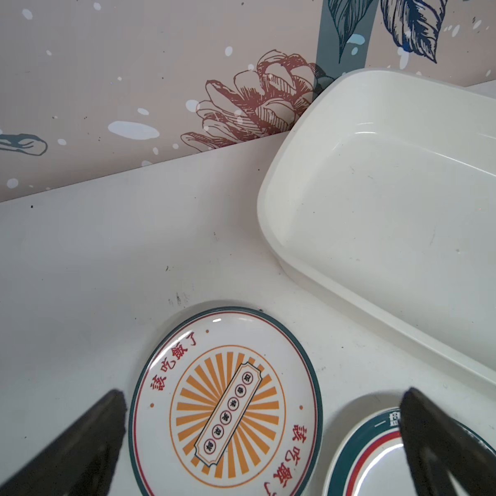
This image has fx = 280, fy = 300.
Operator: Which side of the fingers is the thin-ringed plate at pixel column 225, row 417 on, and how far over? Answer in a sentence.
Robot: The horizontal offset in the image from the tool tip to the thin-ringed plate at pixel column 225, row 417 is 3.2 centimetres left.
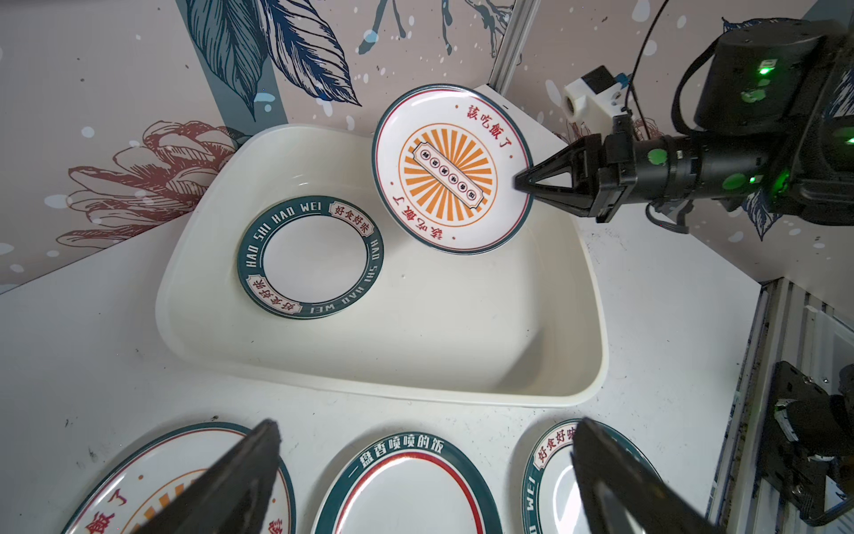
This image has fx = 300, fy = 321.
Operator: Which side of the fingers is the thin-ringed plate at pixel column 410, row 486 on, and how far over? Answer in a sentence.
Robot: The horizontal offset in the image from the tool tip to the thin-ringed plate at pixel column 410, row 486 is 1.2 centimetres left.
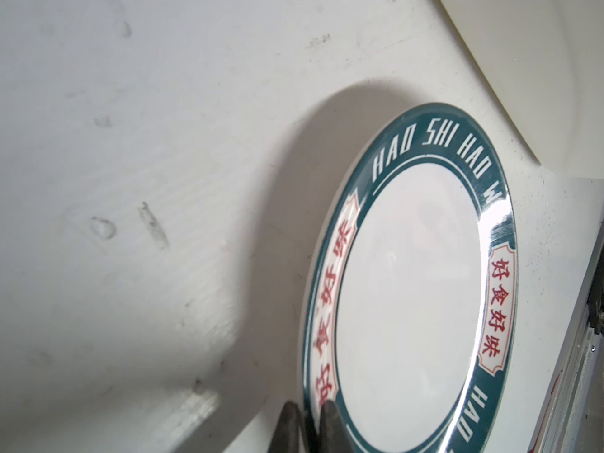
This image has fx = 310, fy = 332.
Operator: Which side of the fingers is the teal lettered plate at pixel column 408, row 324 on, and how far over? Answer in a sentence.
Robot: The horizontal offset in the image from the tool tip to the teal lettered plate at pixel column 408, row 324 is 4.6 centimetres right.
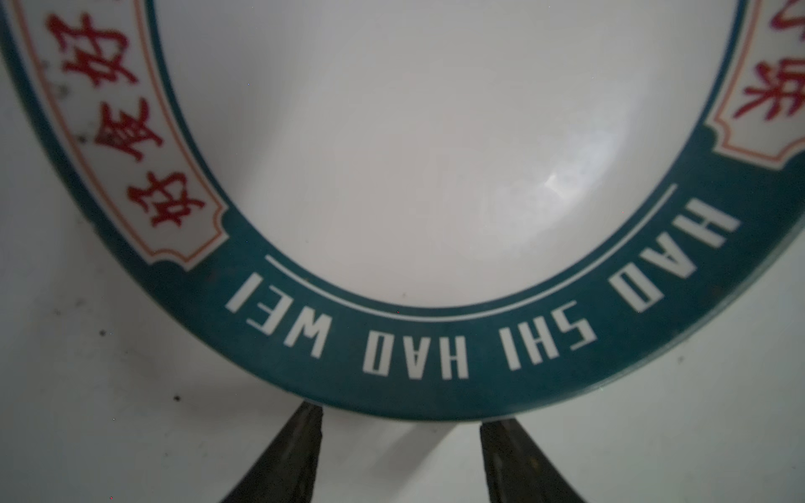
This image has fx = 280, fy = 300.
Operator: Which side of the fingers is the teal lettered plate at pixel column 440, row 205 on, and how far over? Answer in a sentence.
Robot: The horizontal offset in the image from the tool tip to the teal lettered plate at pixel column 440, row 205 is 1.2 centimetres right.
